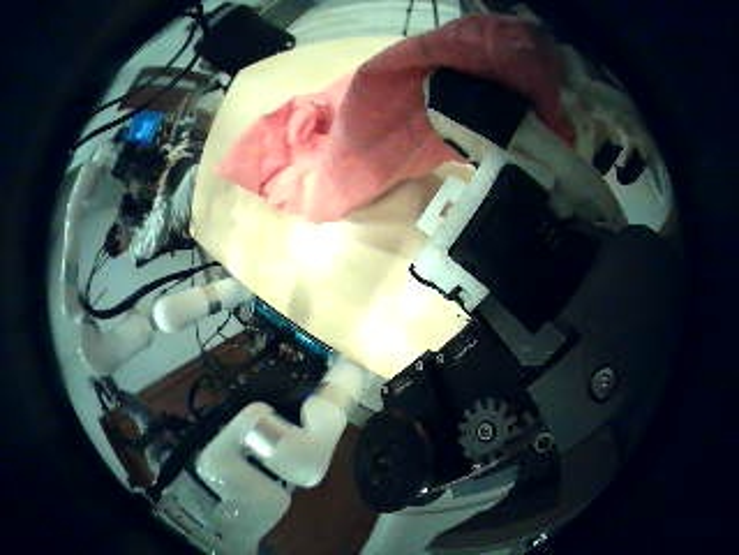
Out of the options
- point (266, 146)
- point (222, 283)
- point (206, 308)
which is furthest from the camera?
point (222, 283)

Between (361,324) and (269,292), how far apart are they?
27.1 centimetres

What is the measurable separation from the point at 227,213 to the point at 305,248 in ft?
1.104

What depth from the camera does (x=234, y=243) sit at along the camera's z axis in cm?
45.4

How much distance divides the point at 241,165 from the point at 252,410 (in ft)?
1.462

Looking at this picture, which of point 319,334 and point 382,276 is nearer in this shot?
point 382,276

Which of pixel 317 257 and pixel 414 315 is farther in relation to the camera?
pixel 317 257

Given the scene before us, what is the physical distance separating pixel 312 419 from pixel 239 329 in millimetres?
1934

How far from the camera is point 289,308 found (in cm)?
42.5

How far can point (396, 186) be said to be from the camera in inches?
10.91

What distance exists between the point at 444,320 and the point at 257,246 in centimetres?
47.5

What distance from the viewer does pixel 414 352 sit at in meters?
0.334

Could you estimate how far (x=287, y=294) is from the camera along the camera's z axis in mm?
416

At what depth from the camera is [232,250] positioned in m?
0.466

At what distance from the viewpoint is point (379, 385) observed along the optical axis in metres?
1.342

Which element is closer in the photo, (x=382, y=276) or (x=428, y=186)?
(x=428, y=186)

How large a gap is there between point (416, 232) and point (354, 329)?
0.238 m

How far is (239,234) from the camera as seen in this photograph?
1.436ft

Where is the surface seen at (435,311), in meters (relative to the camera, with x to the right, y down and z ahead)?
(0.133, 0.070, 0.302)

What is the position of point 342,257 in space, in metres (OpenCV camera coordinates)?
(-0.039, -0.029, 0.341)

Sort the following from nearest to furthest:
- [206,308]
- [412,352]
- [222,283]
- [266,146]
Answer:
1. [266,146]
2. [412,352]
3. [206,308]
4. [222,283]

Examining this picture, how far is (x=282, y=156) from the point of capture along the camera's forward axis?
26.0 centimetres

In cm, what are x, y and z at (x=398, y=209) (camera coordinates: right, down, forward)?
(6.1, -10.9, 28.6)
